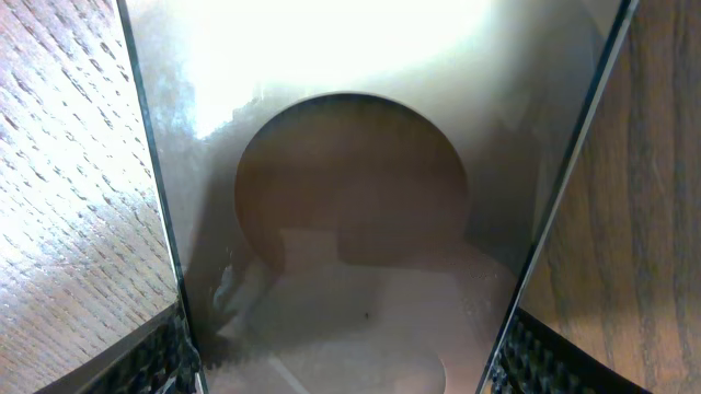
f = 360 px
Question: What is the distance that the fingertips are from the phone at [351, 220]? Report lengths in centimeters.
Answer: 3.2

